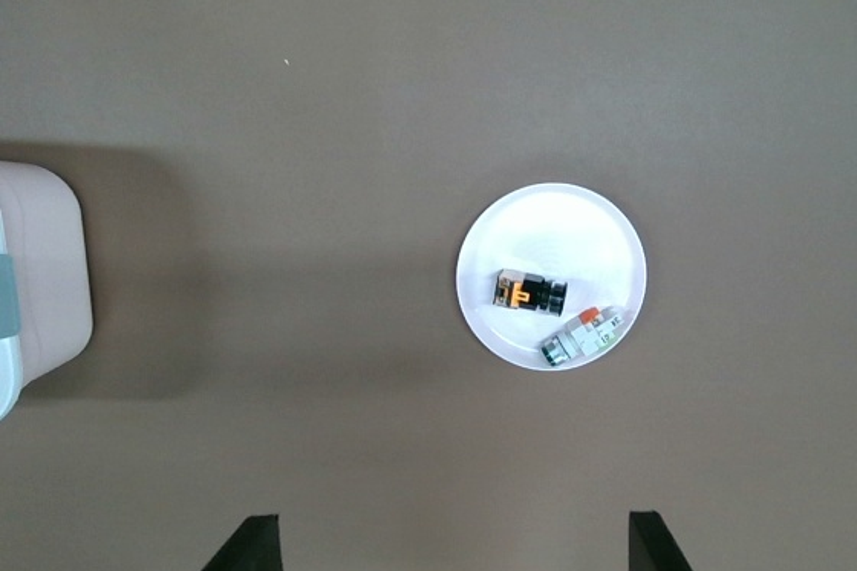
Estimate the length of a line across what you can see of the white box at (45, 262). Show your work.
Real size ≈ 18.6 cm
Opposite edges: (45, 170), (45, 372)
Apparent size = 372 - 170 = 202 px
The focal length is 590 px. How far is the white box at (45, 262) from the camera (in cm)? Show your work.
Distance from the camera = focal length * real size / apparent size = 590 * 18.6 / 202 = 54.3 cm
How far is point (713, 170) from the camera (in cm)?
56.7
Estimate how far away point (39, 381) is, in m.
0.621
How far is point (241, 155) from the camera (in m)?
0.569
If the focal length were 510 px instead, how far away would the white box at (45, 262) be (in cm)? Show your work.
Distance from the camera = focal length * real size / apparent size = 510 * 18.6 / 202 = 47.0 cm
